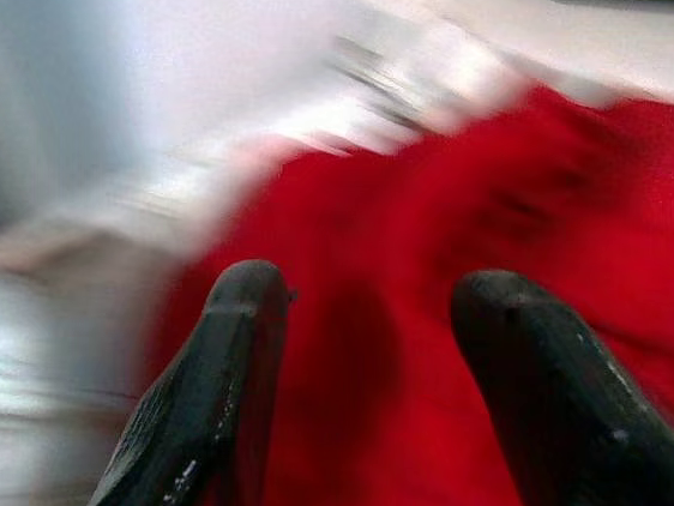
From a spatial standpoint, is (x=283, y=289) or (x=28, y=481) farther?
(x=28, y=481)

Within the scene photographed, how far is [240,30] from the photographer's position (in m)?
0.29

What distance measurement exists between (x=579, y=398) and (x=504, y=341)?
0.02 m

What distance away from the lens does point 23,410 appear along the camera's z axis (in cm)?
15.0

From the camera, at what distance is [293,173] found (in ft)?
0.68

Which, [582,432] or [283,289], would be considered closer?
[582,432]

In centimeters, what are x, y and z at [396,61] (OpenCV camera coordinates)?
(3.4, -11.2, 28.1)

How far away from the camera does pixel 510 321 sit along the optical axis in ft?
0.25

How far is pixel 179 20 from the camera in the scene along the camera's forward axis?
0.817 ft

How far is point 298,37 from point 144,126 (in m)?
0.14

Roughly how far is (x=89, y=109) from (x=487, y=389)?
0.23 m

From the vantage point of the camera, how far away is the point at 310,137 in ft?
0.85

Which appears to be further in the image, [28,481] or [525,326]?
[28,481]

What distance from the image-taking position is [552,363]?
6.6cm

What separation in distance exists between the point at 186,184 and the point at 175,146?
0.085 feet

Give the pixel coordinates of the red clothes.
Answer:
(432, 367)

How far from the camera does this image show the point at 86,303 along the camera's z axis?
0.16 meters

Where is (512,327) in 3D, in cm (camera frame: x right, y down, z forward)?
(2.7, 1.2, 7.6)
